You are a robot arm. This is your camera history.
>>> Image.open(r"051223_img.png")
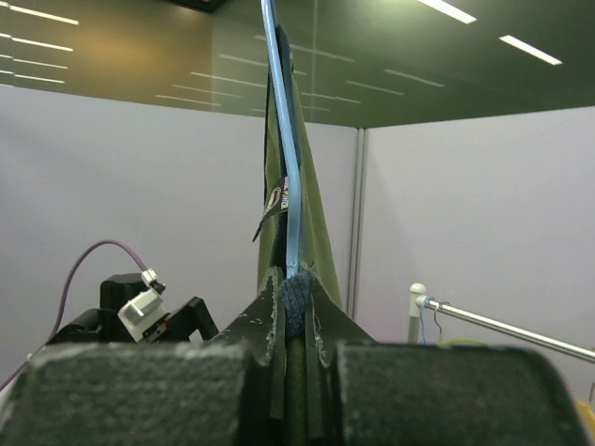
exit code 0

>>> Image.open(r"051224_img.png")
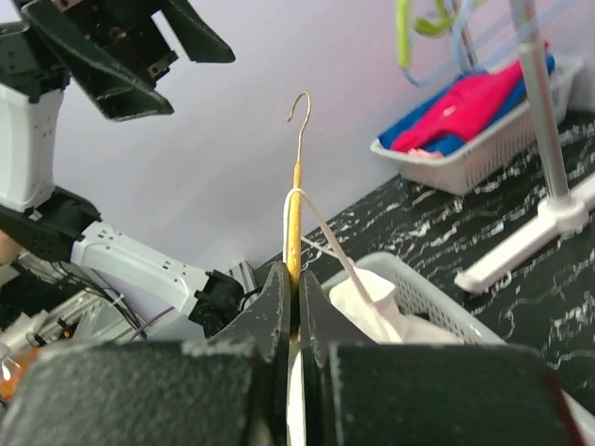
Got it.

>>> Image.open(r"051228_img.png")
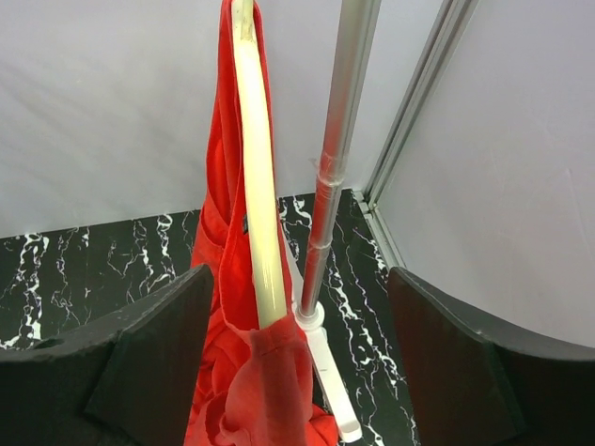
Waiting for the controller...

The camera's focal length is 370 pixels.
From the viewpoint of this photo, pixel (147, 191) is 24.6 inches away.
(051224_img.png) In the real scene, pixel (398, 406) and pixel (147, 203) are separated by 34.0 inches, point to point.
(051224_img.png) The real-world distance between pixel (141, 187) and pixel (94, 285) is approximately 9.7 inches.
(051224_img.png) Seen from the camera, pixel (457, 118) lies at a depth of 25.0 inches.
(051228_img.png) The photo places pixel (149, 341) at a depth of 3.5 inches.
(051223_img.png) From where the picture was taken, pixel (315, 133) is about 44.7 inches away.
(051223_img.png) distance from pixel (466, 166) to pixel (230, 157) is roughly 24.3 inches
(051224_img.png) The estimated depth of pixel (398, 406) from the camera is 1.3 inches.
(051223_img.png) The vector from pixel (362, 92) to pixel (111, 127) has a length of 36.6 inches.
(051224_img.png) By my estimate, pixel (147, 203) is 32.4 inches from the camera.
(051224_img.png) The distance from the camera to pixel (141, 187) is 31.8 inches.
